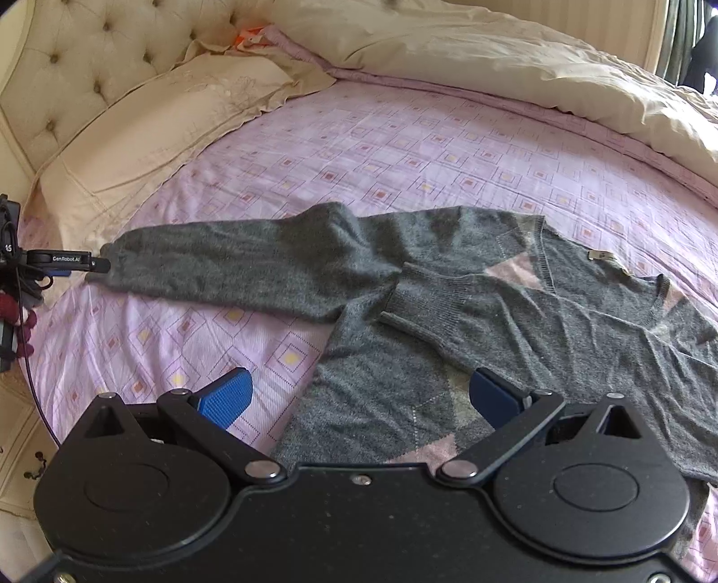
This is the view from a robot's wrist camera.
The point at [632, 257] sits 29.9 cm from the camera.
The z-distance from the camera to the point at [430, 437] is 22.2 cm.
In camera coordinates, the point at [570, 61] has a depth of 47.7 cm.
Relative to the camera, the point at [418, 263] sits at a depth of 31.3 cm.
